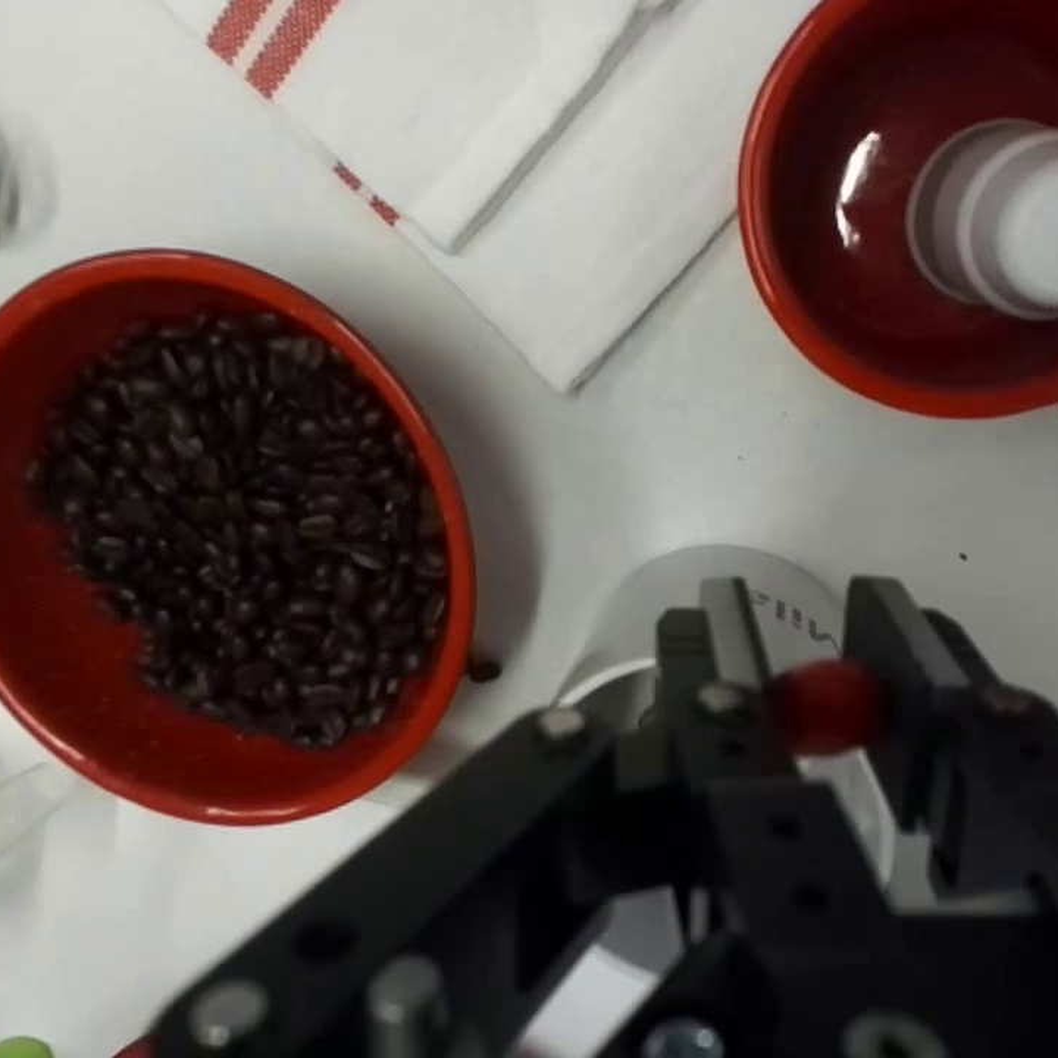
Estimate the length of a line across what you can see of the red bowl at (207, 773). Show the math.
Actual span ≈ 16.0 cm
Edges: (16, 295), (380, 781)
Span in the image = √((380 − 16)² + (781 − 295)²) = 607 px
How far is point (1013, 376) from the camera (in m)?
0.22
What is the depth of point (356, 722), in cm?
31.7
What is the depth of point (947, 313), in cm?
28.1
